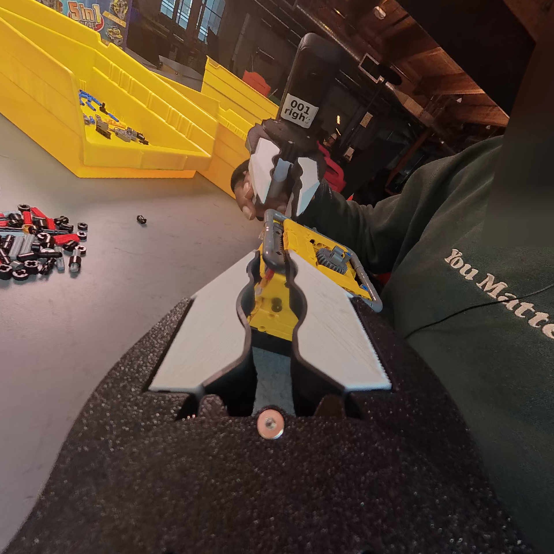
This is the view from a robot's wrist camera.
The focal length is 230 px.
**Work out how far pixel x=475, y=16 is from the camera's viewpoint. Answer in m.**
2.736

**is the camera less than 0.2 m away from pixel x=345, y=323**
yes

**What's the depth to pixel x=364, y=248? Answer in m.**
0.398

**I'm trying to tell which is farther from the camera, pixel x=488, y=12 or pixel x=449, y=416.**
pixel x=488, y=12

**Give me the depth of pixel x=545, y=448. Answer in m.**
0.166

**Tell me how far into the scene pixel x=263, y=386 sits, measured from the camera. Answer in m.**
0.196

